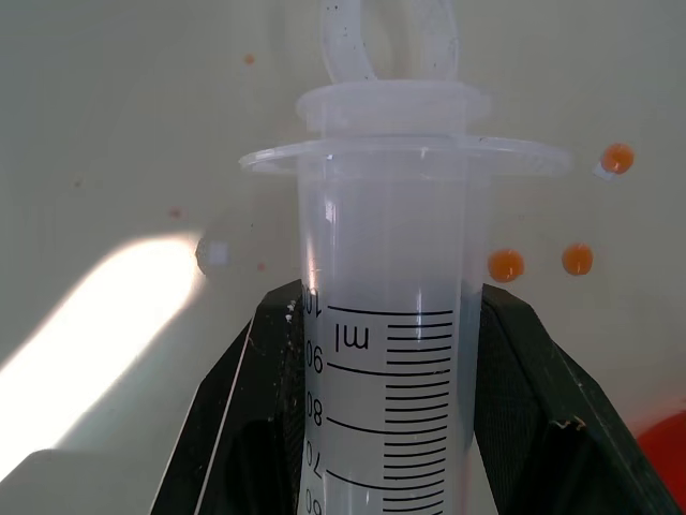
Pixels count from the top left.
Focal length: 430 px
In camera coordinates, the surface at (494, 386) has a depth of 0.077m.
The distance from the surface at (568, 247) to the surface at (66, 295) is 0.128m.
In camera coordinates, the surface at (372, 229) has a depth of 0.076m.
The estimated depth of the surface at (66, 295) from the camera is 0.111m.
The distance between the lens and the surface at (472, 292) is 0.083m.
